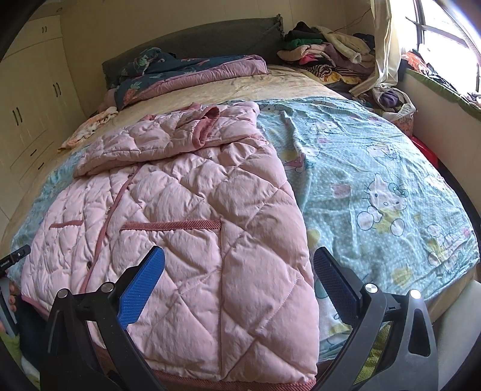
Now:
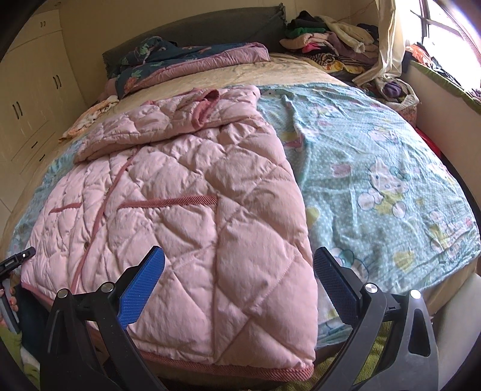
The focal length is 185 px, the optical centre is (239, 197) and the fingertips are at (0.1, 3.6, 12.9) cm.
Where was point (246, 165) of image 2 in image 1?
[249, 189]
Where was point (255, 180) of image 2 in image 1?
[257, 204]
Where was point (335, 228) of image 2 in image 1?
[335, 249]
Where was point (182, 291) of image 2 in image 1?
[190, 315]
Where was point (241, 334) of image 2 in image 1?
[248, 353]
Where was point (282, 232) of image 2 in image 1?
[285, 256]
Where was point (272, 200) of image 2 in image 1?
[275, 225]
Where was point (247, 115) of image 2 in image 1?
[247, 134]
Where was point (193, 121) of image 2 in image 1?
[194, 141]
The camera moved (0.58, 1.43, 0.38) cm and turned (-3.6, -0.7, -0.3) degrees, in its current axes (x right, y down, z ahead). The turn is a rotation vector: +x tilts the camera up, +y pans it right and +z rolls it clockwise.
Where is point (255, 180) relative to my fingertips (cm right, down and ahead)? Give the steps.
In image 1: (257, 204)
Lens distortion: too large to triangulate
Depth by eye ≈ 20.2 cm
Right of the camera = (x - centre x) * depth / focal length = (255 - 239) * 20.2 / 185 = 1.7 cm
Down from the camera = (y - centre y) * depth / focal length = (180 - 197) * 20.2 / 185 = -1.9 cm
From the fingertips = (right, down, depth) - fingertips = (1.7, -1.9, 20.2) - (0.1, 3.6, 12.9) = (1.6, -5.5, 7.3) cm
Would the fingertips close on that exact spot? no
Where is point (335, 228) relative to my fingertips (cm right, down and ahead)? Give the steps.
In image 1: (335, 249)
Lens distortion: too large to triangulate
Depth by eye ≈ 18.6 cm
Right of the camera ≈ 10.8 cm
Down from the camera ≈ 3.5 cm
From the fingertips = (right, down, depth) - fingertips = (10.8, 3.5, 18.6) - (0.1, 3.6, 12.9) = (10.7, -0.1, 5.7) cm
Would the fingertips close on that exact spot? no
